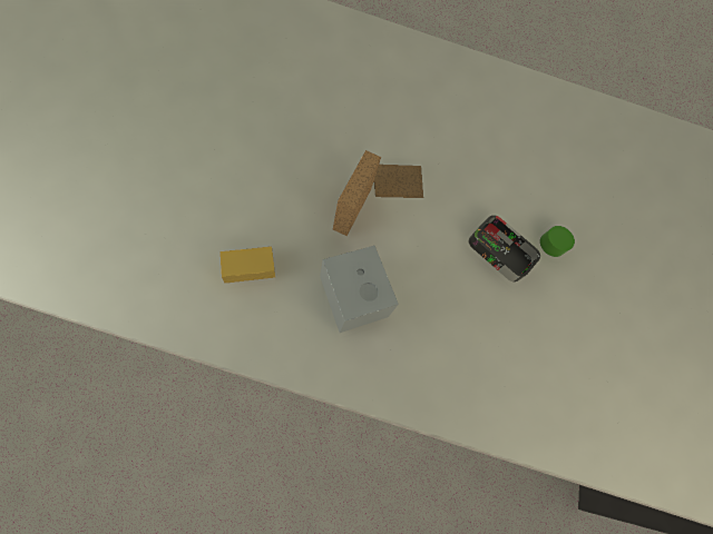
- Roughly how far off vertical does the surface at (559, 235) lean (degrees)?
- 90°
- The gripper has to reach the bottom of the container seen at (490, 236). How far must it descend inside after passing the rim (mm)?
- 20 millimeters
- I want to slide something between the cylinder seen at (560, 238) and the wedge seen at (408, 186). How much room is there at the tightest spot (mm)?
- 213 millimeters
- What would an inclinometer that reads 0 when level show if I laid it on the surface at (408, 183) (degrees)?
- 9°
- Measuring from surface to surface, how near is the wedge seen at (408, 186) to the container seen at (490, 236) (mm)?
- 102 millimeters
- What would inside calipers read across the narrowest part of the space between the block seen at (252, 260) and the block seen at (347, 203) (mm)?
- 103 millimeters
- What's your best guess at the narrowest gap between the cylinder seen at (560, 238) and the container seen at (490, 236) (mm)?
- 28 millimeters
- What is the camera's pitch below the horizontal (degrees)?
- 66°
